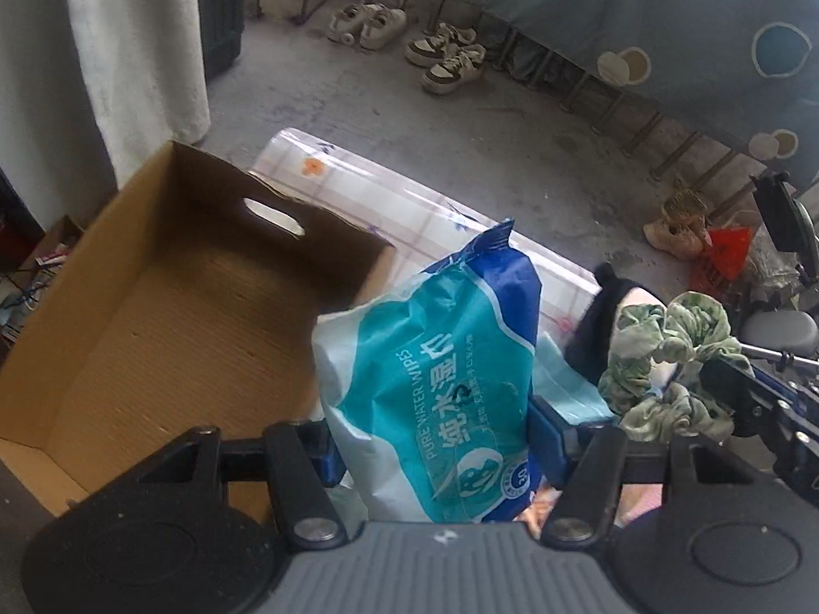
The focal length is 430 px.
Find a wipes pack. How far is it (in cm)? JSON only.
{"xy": [435, 395], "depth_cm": 11.8}
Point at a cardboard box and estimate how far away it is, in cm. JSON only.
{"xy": [152, 308], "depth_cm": 41.6}
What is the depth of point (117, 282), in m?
0.386
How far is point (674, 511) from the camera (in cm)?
6.0
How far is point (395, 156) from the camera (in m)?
1.126
